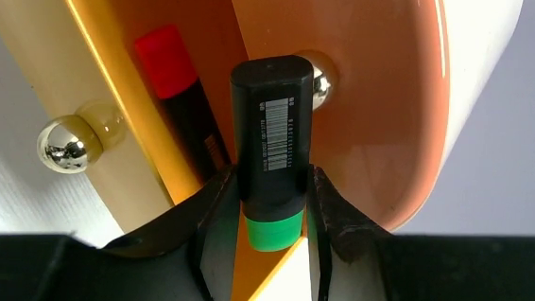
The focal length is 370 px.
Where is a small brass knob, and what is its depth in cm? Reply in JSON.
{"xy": [70, 147], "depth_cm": 14.1}
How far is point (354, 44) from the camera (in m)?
0.131
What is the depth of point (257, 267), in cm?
20.1
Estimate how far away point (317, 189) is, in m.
0.113
